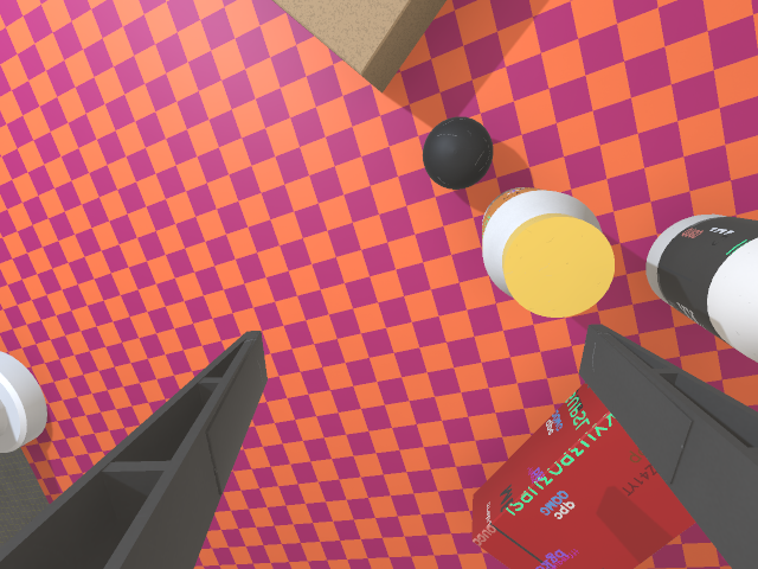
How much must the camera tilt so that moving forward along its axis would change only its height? around 20°
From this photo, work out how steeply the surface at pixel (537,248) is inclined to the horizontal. around 0°
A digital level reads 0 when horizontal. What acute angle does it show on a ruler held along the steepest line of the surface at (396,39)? around 90°
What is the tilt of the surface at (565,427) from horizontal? around 90°
